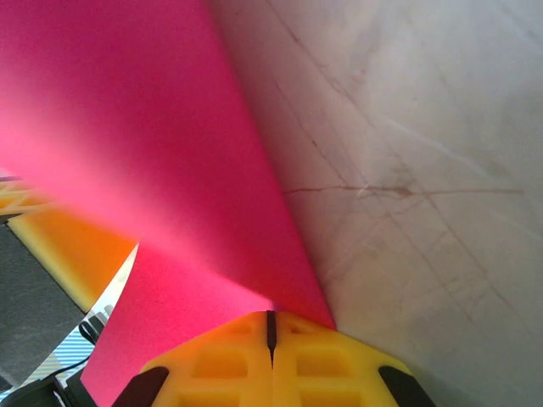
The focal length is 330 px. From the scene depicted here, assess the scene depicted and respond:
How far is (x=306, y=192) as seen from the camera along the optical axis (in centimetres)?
6.4

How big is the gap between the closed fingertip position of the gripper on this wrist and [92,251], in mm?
59

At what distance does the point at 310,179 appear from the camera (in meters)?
0.06

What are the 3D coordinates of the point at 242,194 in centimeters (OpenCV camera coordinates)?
(-0.5, -0.2, 6.8)

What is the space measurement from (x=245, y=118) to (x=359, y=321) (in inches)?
1.89

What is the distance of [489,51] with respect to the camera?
35 mm

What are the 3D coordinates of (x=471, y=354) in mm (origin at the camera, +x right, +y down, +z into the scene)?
(33, 25, 54)

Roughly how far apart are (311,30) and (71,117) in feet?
0.16

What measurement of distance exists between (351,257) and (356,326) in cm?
1.9

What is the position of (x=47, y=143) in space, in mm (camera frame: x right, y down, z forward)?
(-47, -13, 70)

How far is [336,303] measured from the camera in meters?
0.07

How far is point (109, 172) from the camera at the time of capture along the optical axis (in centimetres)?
7.1

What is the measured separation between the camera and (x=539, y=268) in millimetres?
41

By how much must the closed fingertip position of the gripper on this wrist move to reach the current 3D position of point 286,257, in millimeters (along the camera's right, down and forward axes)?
(3, -24, -20)

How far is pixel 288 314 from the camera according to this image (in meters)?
0.09

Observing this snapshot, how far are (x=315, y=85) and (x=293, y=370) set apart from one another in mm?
51

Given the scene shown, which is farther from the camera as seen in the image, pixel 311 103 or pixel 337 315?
pixel 337 315

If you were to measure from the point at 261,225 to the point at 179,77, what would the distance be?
1.29 inches

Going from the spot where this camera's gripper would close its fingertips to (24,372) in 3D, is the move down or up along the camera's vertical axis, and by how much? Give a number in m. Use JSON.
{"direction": "down", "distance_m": 0.017}

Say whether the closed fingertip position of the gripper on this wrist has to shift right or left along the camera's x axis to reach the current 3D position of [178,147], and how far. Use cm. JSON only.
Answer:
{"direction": "left", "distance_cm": 1.9}

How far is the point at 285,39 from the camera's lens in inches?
2.04

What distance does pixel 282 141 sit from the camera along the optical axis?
0.205 ft

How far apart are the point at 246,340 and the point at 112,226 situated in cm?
4.9

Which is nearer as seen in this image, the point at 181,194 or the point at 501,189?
the point at 501,189
